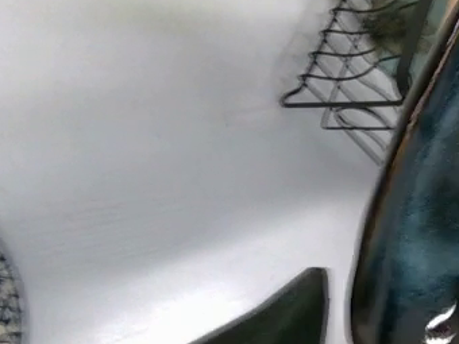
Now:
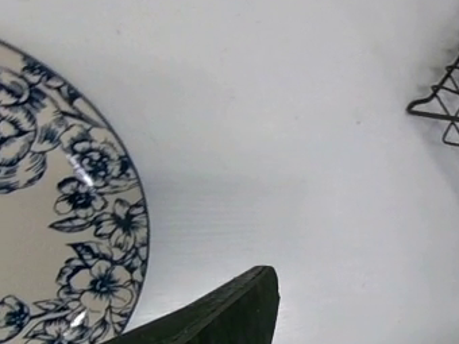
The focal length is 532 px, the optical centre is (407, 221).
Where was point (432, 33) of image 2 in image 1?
[287, 20]
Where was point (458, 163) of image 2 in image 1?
[344, 144]
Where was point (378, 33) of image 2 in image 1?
[228, 32]
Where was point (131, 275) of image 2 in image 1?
[7, 329]
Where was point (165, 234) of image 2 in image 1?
[39, 279]
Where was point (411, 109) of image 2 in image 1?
[283, 103]
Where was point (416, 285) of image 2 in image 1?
[329, 269]
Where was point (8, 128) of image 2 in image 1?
out of view
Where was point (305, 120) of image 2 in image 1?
[168, 135]
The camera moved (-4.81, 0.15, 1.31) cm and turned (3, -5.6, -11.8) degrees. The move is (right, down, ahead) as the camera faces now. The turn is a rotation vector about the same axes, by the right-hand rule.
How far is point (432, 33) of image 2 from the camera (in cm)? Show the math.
Match in image 1: (287, 20)
Lens distortion: small
Corrected for the turn = (287, 20) rotated by (-3, 5.6, 11.8) degrees = (381, 39)
Shift in x = 381 − 432 = -51 px
Pixels from centre = 381 − 407 = -26 px
Depth = (focal length × move right − pixels from centre × move ahead) ÷ shift = (532 × (-4.81) − (-26) × 1.31) ÷ (-51) = (-2558.92 − (-34.06)) ÷ (-51) = -2524.86 ÷ (-51) = 49.5 cm
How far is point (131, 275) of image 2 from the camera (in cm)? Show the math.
Match in image 1: (7, 329)
Lens distortion: too large to triangulate
Estimated depth ≈ 30.8 cm
